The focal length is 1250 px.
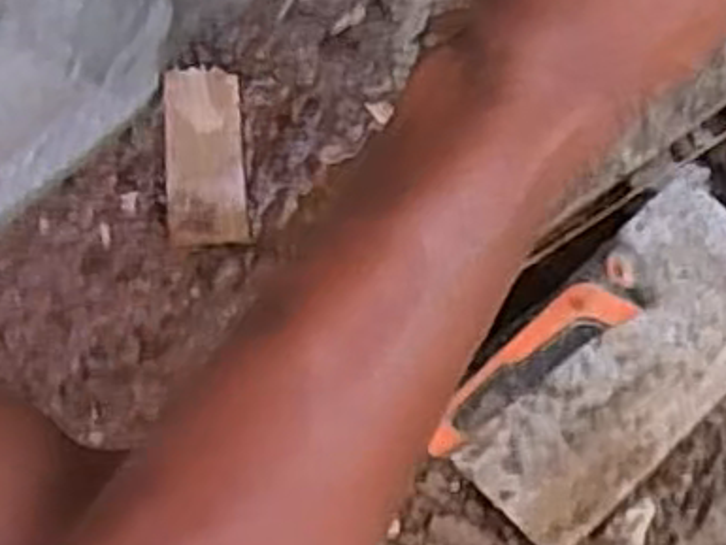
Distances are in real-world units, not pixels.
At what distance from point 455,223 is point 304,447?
67mm

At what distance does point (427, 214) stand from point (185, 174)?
1.192 ft

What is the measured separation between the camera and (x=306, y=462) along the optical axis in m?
0.313

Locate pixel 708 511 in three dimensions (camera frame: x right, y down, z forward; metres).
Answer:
(0.189, 0.132, 0.710)

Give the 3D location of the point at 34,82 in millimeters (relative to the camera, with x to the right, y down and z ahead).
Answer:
(-132, -76, 491)

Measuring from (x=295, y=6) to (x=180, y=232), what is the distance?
0.440 feet

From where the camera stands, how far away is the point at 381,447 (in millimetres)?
319

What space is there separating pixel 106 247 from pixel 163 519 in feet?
1.265

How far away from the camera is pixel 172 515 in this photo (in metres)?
0.311

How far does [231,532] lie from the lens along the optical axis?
0.311 metres

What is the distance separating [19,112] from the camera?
50.9 cm

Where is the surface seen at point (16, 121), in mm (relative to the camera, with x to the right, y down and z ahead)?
(-146, -64, 516)

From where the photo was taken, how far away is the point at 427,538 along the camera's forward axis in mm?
688

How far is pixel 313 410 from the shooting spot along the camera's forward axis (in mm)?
311

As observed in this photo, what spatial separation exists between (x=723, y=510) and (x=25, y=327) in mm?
397

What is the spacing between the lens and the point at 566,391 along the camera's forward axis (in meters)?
0.667

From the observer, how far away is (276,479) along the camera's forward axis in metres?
0.312
